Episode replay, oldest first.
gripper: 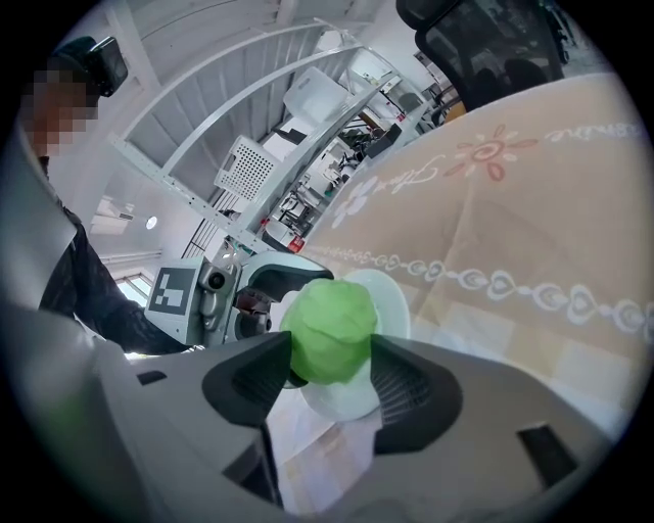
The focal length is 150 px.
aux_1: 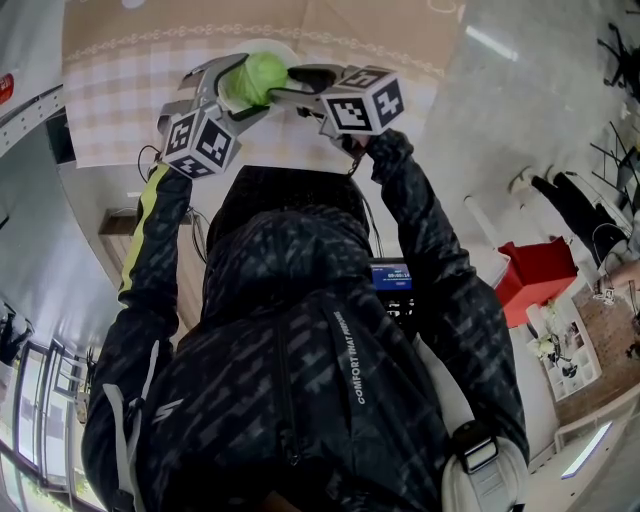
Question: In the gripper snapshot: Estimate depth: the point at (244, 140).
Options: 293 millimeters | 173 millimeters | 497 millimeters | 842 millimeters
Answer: 497 millimeters

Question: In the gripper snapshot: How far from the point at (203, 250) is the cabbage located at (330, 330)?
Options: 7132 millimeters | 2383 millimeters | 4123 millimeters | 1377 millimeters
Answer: 7132 millimeters

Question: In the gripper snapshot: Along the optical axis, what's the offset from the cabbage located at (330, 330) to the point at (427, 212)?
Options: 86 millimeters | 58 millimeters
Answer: 58 millimeters

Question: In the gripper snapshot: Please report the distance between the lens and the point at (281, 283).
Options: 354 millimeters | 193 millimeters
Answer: 193 millimeters

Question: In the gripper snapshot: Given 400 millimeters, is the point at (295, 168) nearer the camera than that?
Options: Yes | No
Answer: No

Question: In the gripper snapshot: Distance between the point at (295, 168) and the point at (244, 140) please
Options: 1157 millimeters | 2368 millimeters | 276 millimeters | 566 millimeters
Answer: 276 millimeters

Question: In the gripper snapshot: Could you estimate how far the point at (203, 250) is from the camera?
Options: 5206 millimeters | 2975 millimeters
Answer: 5206 millimeters

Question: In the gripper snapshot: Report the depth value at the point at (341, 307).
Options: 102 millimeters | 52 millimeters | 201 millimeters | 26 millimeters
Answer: 102 millimeters

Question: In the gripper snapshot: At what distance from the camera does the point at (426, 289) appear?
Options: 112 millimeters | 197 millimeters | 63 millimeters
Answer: 112 millimeters

